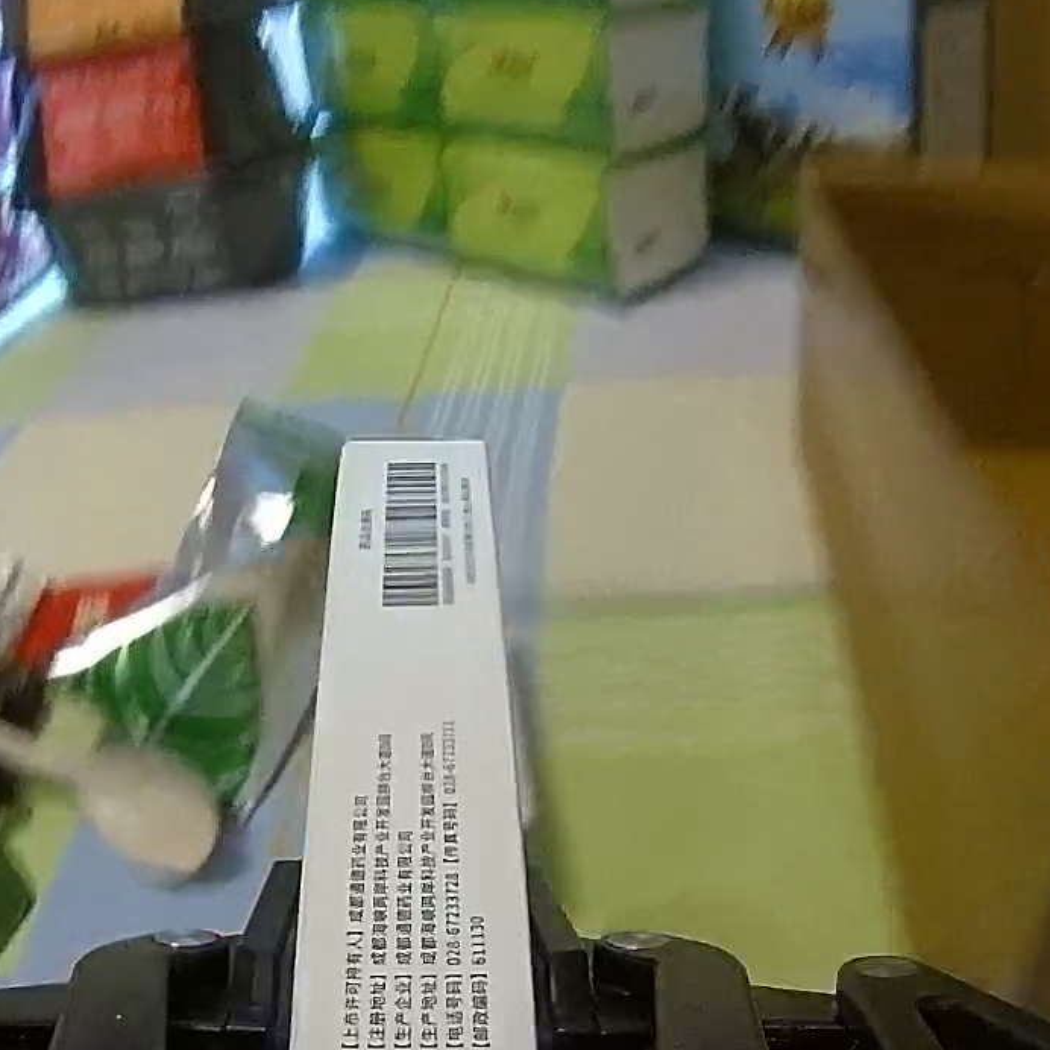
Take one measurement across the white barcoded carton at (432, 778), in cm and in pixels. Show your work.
True size ~ 2.3 cm
Edge pixels: (311, 774), (522, 782)
Size in pixels = sqrt((522 - 311)**2 + (782 - 774)**2) = 211 px
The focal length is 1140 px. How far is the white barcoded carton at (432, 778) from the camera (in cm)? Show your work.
Depth = focal length * true size / size in pixels = 1140 * 2.3 / 211 = 12.4 cm
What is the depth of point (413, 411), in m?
0.56
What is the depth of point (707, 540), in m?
0.44
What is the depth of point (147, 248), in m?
0.69
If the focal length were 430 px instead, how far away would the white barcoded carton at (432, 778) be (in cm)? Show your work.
Depth = focal length * true size / size in pixels = 430 * 2.3 / 211 = 4.7 cm
